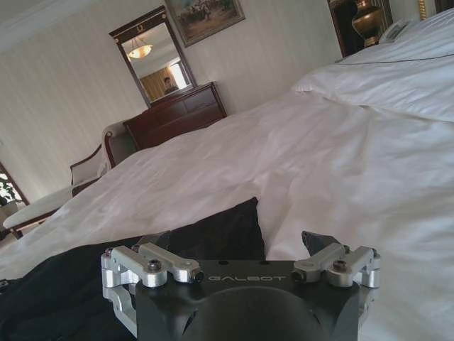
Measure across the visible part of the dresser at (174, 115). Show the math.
True size ~ 115.5 cm
Edges: (129, 133), (220, 99)
Size in pixels = sqrt((220 - 129)**2 + (133 - 99)**2) = 97 px
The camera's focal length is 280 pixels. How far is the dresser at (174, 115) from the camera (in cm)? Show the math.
Distance = focal length * true size / size in pixels = 280 * 115.5 / 97 = 333.4 cm
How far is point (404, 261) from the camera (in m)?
0.244
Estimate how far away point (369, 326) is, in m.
0.208
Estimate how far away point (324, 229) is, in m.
0.310
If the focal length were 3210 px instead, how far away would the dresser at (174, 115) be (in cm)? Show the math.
Distance = focal length * true size / size in pixels = 3210 * 115.5 / 97 = 3822.2 cm
